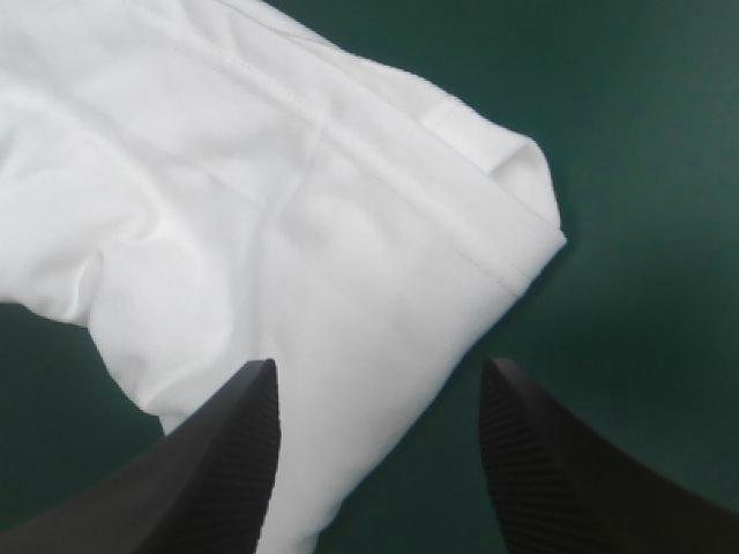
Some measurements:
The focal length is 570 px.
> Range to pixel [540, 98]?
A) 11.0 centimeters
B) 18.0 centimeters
B) 18.0 centimeters
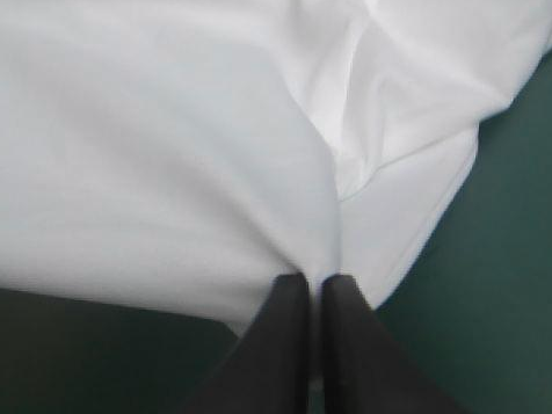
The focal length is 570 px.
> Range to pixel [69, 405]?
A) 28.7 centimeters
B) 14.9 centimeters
A) 28.7 centimeters
